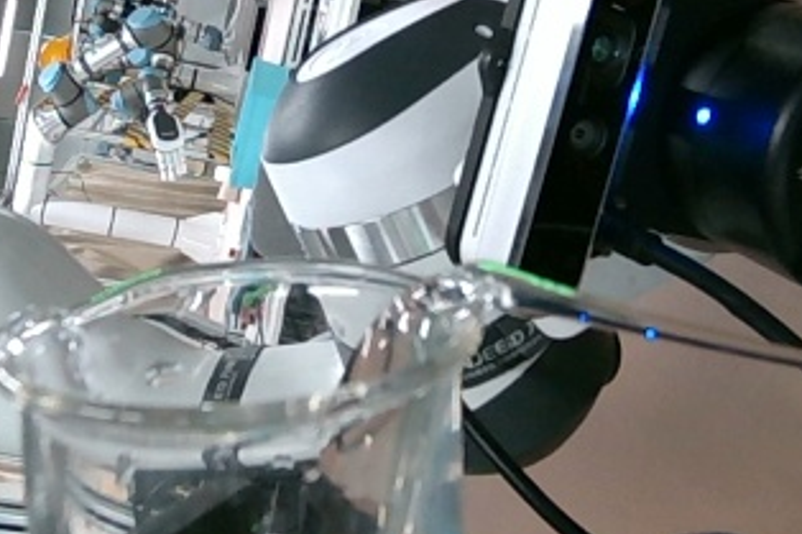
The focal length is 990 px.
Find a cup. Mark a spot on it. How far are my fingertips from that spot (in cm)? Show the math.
Where the fingertips would meet: at (291, 486), depth ≈ 16.4 cm
Cup: at (243, 448), depth ≈ 9.4 cm
Forward = object depth - fingertip depth = 9.4 - 16.4 = -7.0 cm
Right of the fingertips ≈ 0.0 cm
Down from the fingertips ≈ -2.9 cm
Distance = √(forward² + right² + down²) = √((-7.0)² + 0.0² + (-2.9)²) = 7.6 cm
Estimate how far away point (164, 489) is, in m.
0.09
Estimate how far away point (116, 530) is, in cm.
9.5
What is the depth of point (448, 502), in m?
0.11
